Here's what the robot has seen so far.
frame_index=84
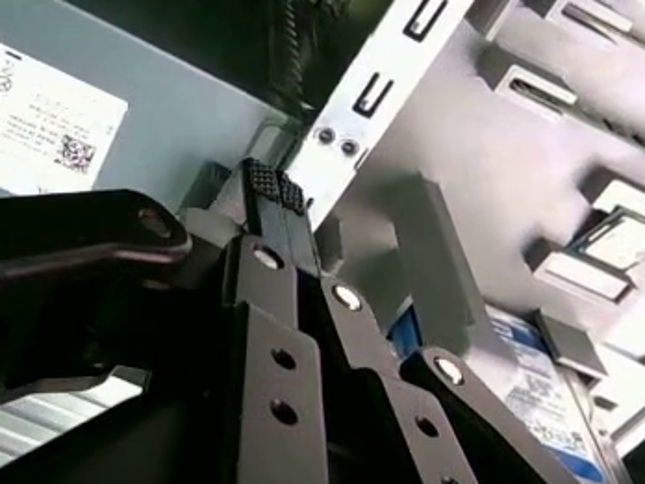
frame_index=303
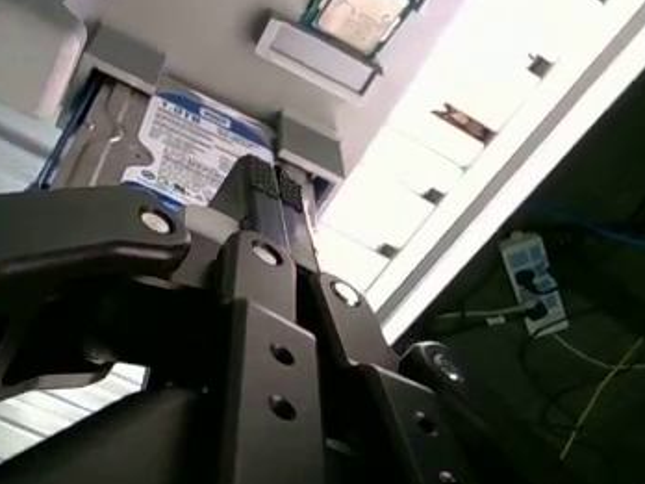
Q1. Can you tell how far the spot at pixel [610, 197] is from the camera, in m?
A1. 1.303m

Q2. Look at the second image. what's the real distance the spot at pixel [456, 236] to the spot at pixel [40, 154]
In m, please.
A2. 0.224m

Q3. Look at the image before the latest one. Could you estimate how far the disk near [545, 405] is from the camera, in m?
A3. 0.374m

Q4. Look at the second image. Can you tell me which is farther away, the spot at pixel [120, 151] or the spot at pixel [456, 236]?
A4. The spot at pixel [456, 236]

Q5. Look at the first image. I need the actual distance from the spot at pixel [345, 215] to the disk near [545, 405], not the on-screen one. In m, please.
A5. 0.136m

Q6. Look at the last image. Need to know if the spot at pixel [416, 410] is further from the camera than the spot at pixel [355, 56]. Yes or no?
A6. No

